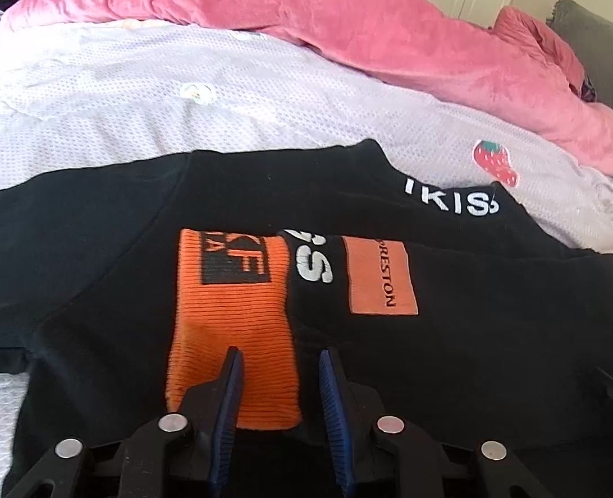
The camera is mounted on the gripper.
Say which is nearer to the lens: the point at <411, 245> or the pink blanket at <336, 26>. Use a full sentence. Between the pink blanket at <336, 26> and the point at <411, 245>, the nearer to the camera turns out to be the point at <411, 245>.
So how far away from us is the point at <36, 151> in this picture? Roughly is fine. Use a full sentence. The z-distance from the camera to the point at <36, 151> is 20cm.
Which one is more in the foreground, the point at <19, 450> or the point at <260, 281>? Use a full sentence. Out of the point at <19, 450> and the point at <260, 281>, closest to the camera is the point at <19, 450>.
What depth would a depth sensor at the camera report for the point at <192, 404>? Roughly is fine. Use a full sentence. The camera sees the point at <192, 404> at a depth of 9cm.
From where this photo was taken, how far away is the point at <101, 305>? Roughly is fine. Use a full sentence. From where the picture was taken, the point at <101, 305> is about 13cm away.
